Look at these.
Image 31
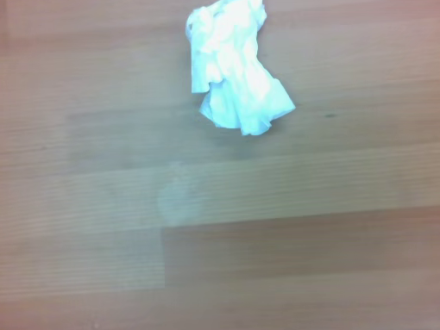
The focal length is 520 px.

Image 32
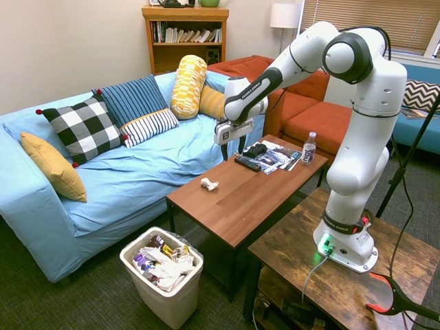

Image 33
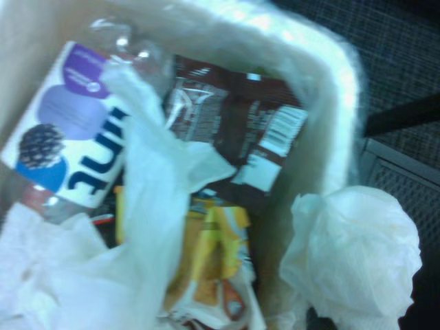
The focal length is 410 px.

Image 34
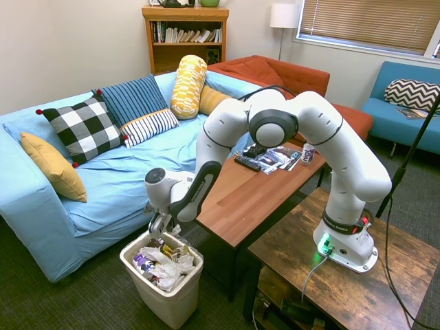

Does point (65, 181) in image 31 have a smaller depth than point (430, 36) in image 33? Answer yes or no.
yes
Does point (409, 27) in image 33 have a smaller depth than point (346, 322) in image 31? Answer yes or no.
no
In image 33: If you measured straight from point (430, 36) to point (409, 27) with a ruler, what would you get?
3.8 cm
